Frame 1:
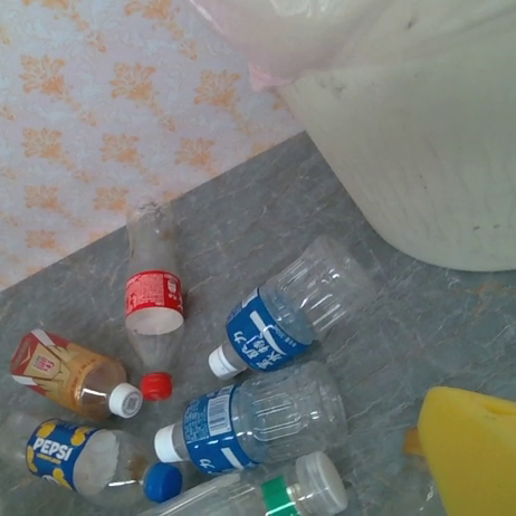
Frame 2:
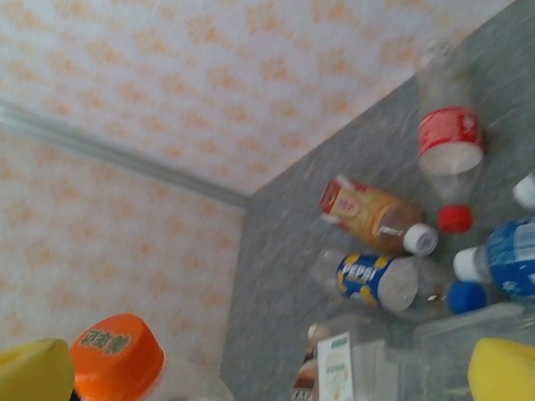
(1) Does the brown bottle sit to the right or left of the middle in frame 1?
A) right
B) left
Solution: B
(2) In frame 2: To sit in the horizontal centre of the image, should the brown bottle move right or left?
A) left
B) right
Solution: A
